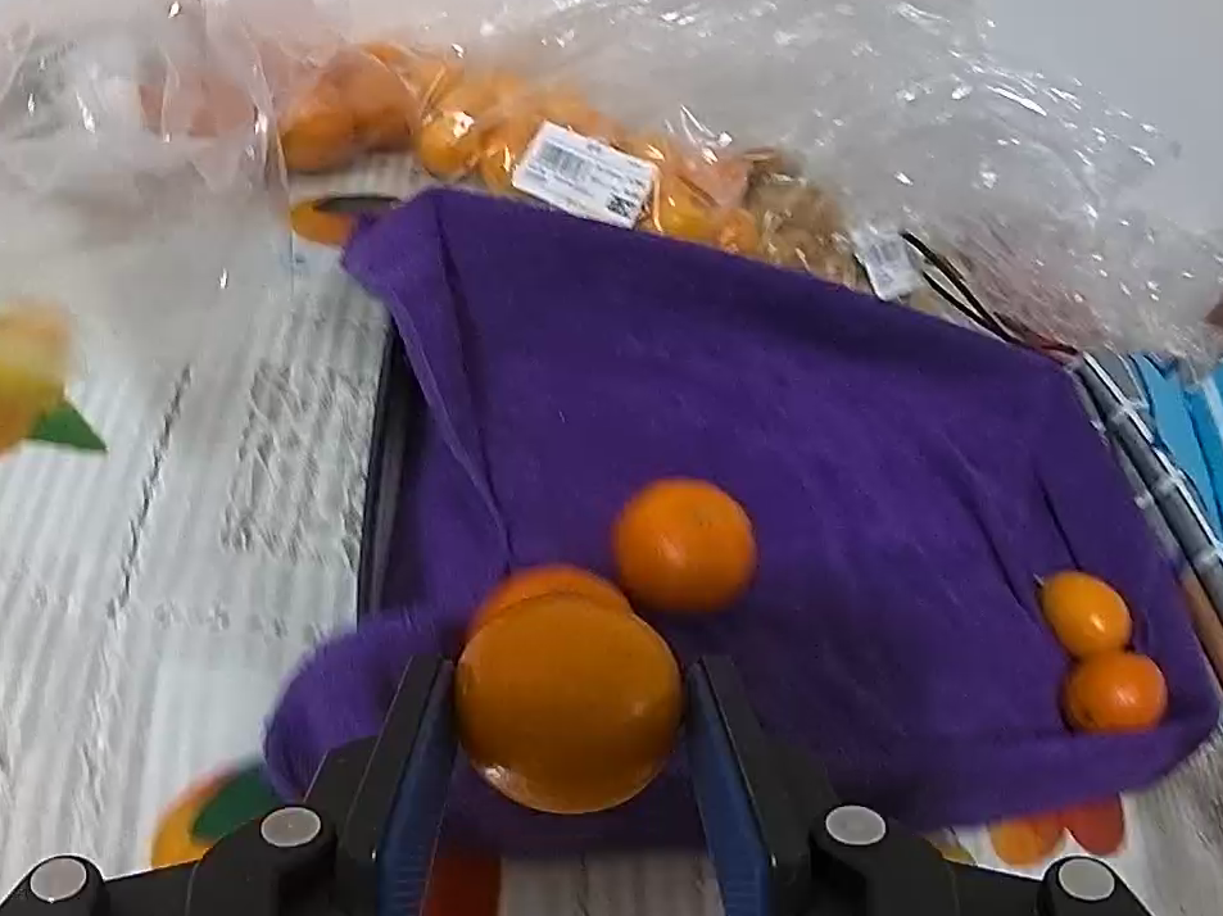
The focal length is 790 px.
Is the orange at pixel 679,538 narrower than a width of 0.8 inches?
Nope

Keeping the orange at pixel 679,538 where it is, which way must the purple cloth at pixel 914,468 be moved to reach it, right or left?
left

Is the purple cloth at pixel 914,468 a place that the orange at pixel 679,538 reaches by moving closer to the camera or farther from the camera?
farther

